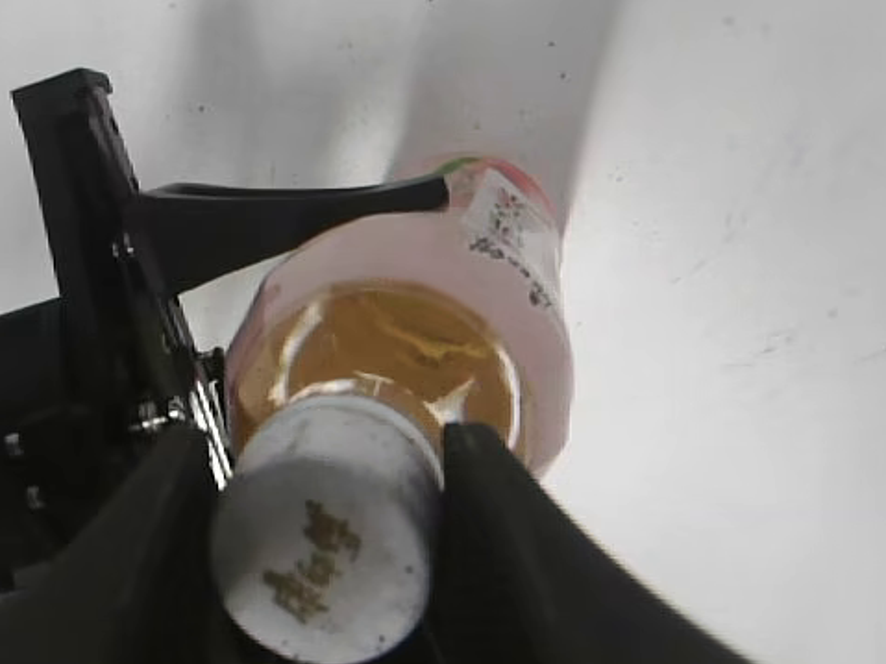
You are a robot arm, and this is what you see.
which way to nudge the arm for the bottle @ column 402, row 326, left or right Right.
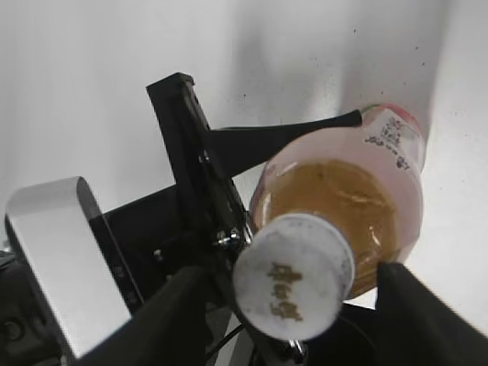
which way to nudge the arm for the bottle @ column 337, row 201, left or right Right.
